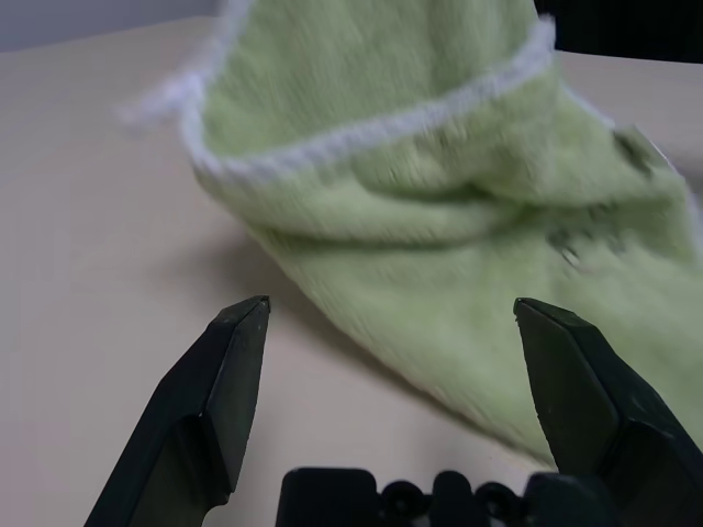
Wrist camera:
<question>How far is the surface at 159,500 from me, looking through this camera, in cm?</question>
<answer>Close to 6.5 centimeters.</answer>
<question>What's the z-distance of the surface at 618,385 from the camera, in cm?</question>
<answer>I'd say 8.0 centimeters.</answer>
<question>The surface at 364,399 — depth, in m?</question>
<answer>0.224 meters from the camera.</answer>
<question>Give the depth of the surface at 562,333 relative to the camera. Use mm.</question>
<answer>That's 96 millimeters.</answer>
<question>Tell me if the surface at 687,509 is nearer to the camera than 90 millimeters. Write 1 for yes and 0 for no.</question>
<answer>1</answer>
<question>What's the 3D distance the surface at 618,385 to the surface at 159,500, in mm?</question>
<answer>Around 81 millimeters.</answer>
